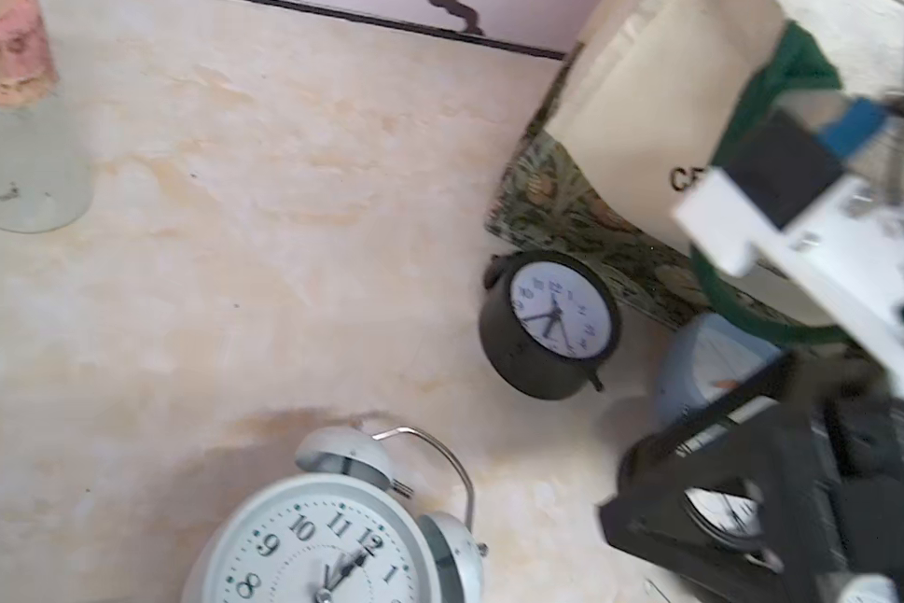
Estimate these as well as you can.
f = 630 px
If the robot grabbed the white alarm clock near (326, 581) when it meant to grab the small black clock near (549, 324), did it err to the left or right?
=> left
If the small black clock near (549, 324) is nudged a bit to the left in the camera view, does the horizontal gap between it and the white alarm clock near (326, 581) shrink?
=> yes
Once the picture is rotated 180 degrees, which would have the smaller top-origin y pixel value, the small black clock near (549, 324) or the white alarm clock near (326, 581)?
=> the white alarm clock
